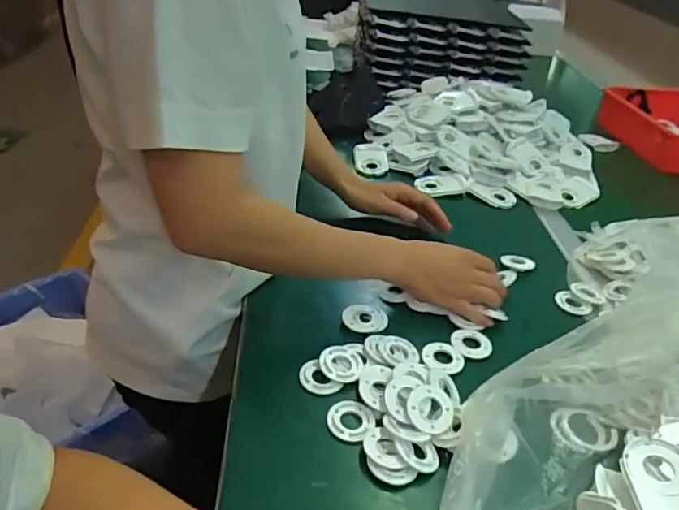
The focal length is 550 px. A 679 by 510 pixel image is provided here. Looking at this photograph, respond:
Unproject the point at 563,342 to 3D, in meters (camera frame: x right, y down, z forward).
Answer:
(0.205, 0.080, 0.500)

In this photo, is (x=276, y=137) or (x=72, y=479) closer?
(x=72, y=479)

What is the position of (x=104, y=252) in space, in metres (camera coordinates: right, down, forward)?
(-0.275, -0.002, 0.639)

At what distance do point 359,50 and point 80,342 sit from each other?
3.463 ft

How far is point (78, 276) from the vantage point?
1.524 metres

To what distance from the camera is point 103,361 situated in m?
0.676

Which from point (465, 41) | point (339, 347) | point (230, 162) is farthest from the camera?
point (465, 41)

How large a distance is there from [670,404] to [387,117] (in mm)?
754

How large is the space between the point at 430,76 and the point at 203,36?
0.951m

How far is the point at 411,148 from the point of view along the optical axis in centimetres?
102.0

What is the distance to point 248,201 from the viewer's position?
0.497 metres

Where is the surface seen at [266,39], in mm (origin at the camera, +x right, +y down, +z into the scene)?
(-69, -205, 519)

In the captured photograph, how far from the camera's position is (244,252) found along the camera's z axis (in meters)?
0.515

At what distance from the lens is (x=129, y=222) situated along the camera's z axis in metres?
0.605

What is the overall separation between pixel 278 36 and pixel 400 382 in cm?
35.1

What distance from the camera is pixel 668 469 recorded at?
0.461 metres

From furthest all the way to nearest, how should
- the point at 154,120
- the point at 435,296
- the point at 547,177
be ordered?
the point at 547,177 → the point at 435,296 → the point at 154,120

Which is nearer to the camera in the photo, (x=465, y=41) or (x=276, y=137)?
(x=276, y=137)

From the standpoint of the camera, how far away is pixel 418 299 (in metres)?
0.654

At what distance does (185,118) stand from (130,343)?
32.5 cm

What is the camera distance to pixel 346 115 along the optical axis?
3.700 ft

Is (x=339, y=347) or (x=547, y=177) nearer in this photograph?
(x=339, y=347)

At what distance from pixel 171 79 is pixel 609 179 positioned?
3.387 ft
